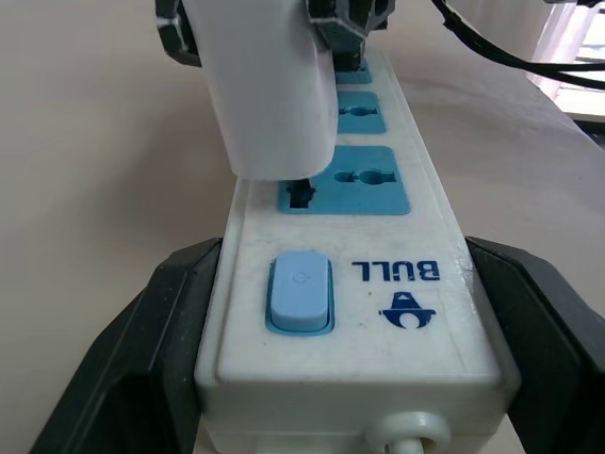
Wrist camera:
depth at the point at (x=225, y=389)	2.8 in
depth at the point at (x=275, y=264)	3.5 in
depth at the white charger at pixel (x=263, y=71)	2.8 in
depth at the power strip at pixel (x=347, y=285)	3.4 in
